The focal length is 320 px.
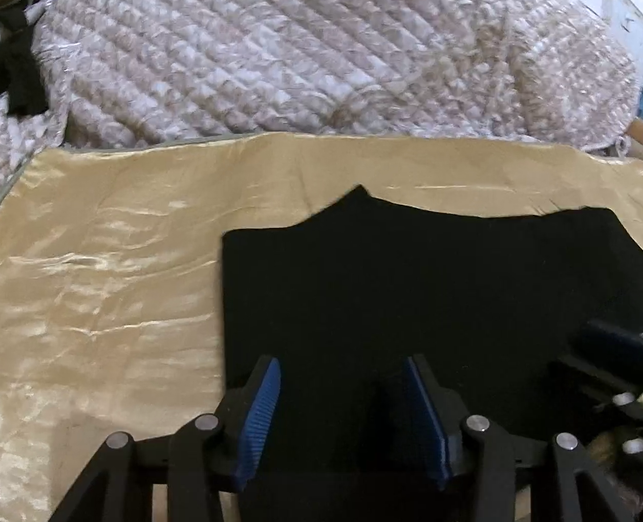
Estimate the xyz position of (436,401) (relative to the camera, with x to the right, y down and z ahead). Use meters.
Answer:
(0.034, 0.041, 0.081)

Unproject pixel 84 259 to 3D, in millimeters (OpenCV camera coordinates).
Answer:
(-208, -5, 219)

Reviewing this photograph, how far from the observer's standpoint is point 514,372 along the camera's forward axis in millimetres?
137

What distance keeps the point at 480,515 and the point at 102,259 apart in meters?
0.292

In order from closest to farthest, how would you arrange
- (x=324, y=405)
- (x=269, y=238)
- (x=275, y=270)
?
(x=324, y=405) → (x=275, y=270) → (x=269, y=238)

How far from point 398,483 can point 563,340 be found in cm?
13.5

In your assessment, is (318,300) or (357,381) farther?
(318,300)

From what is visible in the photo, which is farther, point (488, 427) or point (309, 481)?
point (309, 481)

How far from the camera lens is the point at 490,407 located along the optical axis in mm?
125

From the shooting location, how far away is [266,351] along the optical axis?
0.153 m

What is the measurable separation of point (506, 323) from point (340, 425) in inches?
4.52

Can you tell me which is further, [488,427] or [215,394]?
[215,394]

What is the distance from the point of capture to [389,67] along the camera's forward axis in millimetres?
418

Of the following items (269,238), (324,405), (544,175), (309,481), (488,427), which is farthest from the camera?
(544,175)

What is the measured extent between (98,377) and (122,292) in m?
0.077

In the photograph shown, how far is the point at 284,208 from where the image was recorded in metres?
0.276

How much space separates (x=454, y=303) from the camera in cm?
17.4

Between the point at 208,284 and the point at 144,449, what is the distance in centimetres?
14.6

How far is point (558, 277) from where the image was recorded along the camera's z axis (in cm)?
19.0

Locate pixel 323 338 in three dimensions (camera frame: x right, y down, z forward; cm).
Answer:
(0.1, 3.9, 15.7)

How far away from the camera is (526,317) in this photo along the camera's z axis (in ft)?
0.537

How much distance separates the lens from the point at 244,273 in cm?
19.3

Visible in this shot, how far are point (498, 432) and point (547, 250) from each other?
8.42 inches
